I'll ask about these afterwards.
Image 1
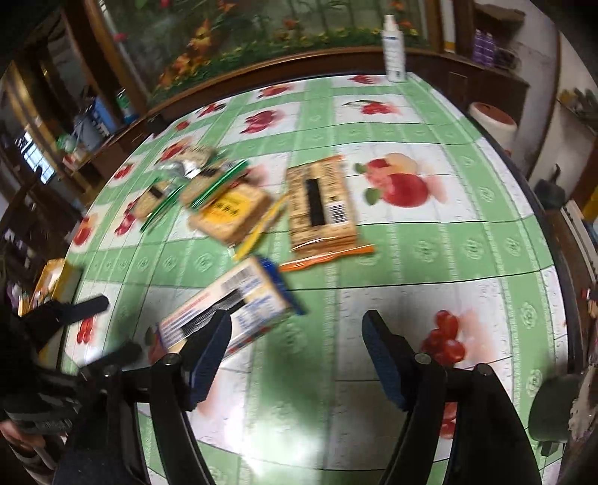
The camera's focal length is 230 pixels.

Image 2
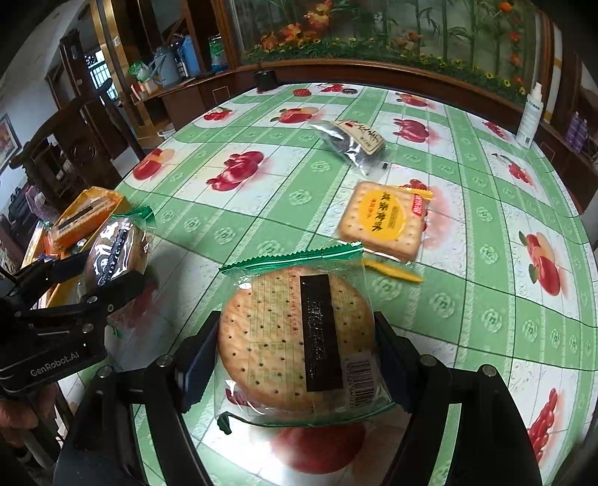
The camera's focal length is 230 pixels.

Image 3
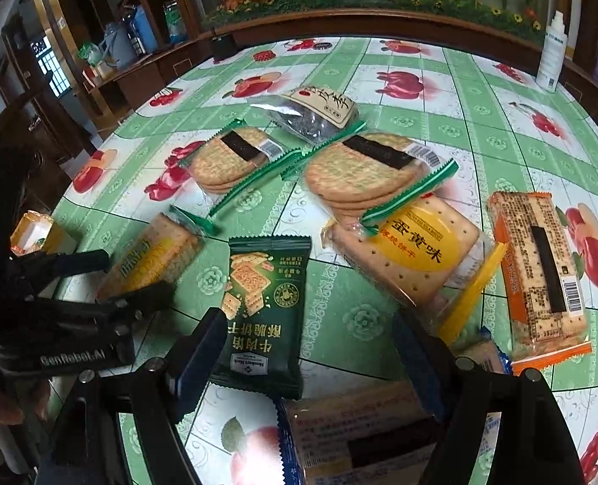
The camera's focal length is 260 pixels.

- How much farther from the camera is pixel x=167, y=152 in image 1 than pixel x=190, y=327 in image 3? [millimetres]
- 265 mm
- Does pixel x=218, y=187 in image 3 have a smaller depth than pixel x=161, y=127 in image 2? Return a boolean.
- True
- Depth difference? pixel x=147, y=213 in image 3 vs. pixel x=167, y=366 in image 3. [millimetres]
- Roughly 144 mm
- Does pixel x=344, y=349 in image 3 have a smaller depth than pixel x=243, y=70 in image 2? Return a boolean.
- True
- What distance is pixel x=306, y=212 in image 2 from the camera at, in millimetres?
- Roughly 217 mm
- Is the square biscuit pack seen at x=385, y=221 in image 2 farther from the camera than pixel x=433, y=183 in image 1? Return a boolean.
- False
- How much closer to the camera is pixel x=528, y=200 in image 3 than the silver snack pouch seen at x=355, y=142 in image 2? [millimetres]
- 102 mm
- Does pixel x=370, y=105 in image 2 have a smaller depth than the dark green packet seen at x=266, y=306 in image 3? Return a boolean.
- False
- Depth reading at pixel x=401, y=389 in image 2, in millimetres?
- Roughly 68 mm
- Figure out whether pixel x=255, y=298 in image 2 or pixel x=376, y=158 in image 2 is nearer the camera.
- Pixel x=255, y=298 in image 2
